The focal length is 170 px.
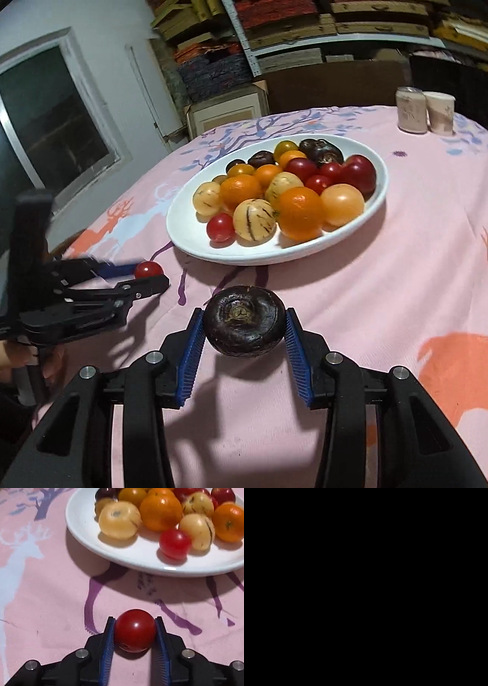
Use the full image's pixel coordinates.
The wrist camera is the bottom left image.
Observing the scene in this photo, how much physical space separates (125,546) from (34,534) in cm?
14.0

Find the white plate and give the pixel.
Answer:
(87, 529)

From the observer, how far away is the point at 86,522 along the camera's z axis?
192mm

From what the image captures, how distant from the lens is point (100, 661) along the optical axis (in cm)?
7.9

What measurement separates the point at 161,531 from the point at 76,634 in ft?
0.427

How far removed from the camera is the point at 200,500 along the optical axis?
15.7cm

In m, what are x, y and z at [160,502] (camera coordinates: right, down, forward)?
(0.038, -0.084, 0.151)

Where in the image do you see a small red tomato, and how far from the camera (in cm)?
(135, 630), 10.2 cm

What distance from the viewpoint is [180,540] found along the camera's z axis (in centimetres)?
13.9

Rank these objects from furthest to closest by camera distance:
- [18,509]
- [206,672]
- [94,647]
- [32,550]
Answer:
[18,509] > [32,550] > [94,647] > [206,672]

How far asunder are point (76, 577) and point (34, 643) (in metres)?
0.073

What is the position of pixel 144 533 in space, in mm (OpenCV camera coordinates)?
(25, -60, 180)

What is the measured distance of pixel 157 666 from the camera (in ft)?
0.362

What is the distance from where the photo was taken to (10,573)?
164 millimetres

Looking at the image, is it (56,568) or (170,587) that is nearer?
(170,587)

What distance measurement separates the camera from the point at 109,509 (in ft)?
0.513

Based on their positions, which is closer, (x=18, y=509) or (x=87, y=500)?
(x=87, y=500)

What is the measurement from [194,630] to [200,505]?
134 millimetres

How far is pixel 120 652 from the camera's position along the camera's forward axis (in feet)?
0.388
